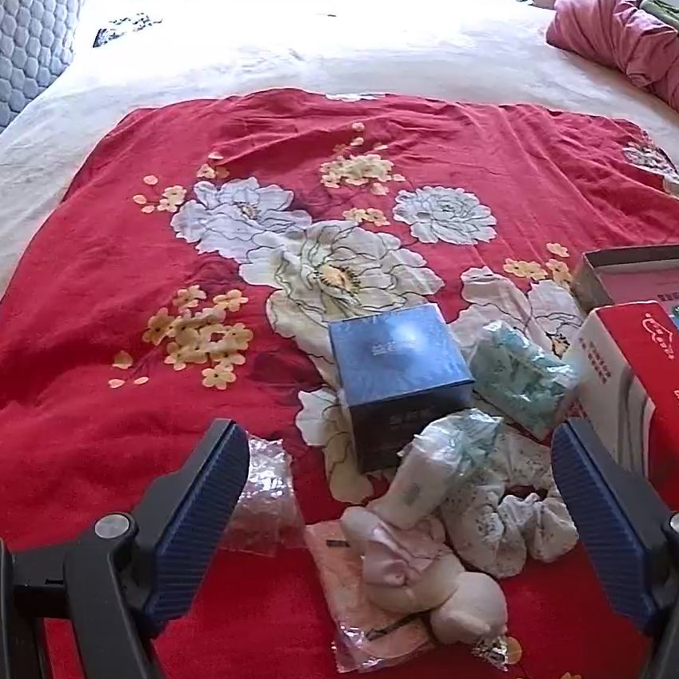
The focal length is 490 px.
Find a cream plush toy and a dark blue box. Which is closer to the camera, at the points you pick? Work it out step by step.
Cream plush toy: pixel (410, 570), depth: about 21.7 cm
Dark blue box: pixel (401, 369), depth: about 28.4 cm
Compare the depths: 21.7 < 28.4
Closer: cream plush toy
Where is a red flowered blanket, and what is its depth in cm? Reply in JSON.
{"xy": [175, 296], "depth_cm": 37.8}
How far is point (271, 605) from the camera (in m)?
0.224
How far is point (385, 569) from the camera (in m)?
0.216
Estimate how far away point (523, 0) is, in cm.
181.4
